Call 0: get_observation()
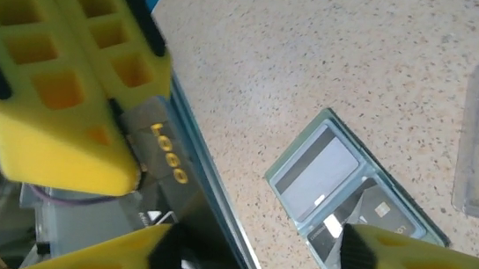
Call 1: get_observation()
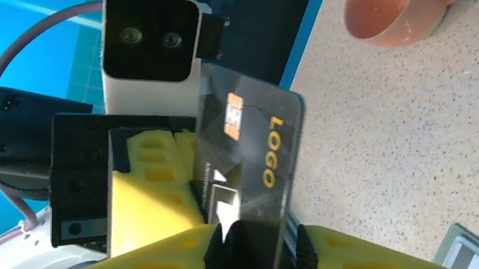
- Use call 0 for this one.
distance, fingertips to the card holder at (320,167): 24.7 cm
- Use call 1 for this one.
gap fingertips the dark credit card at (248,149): 2.9 cm
